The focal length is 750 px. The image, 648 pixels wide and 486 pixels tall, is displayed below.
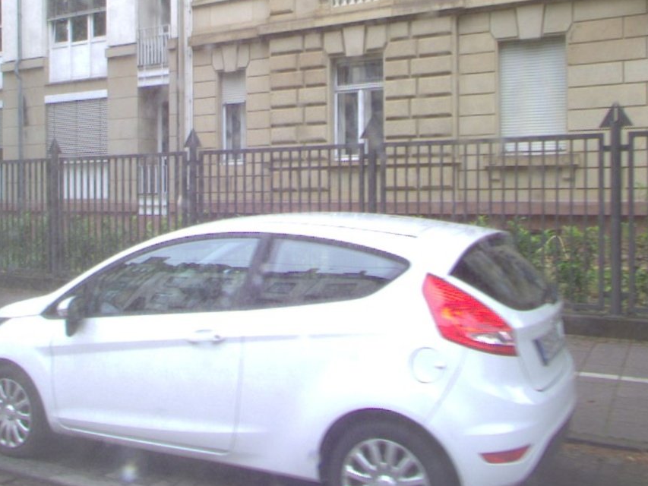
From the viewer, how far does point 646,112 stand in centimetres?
1291

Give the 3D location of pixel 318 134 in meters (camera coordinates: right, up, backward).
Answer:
(-0.14, 2.15, -15.23)

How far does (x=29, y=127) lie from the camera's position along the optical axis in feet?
62.3

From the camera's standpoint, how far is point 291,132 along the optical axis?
15488 millimetres

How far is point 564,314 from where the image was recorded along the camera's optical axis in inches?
160

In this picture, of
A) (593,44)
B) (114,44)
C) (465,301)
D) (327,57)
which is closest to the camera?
(465,301)

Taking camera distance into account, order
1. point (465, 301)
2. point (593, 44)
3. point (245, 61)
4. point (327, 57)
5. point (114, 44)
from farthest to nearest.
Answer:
1. point (114, 44)
2. point (245, 61)
3. point (327, 57)
4. point (593, 44)
5. point (465, 301)

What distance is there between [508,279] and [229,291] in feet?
6.81

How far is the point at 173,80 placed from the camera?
16.9 metres

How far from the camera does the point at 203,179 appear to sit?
974 cm

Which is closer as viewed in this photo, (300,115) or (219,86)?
(300,115)

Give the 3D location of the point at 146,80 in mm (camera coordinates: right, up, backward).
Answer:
(-4262, 3720, -17316)

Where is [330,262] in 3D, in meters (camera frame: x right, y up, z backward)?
(0.03, -0.11, -4.57)

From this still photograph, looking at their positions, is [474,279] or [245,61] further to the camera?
[245,61]

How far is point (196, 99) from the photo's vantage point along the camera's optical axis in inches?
658

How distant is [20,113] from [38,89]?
891 mm

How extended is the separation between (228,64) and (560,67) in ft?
22.5

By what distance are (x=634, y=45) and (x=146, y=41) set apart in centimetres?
1048

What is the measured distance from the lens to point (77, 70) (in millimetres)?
18463

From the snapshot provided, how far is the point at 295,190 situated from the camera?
15555 millimetres

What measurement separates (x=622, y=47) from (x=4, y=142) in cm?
1511

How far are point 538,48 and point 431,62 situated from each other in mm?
1885

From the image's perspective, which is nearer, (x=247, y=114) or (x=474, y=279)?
(x=474, y=279)
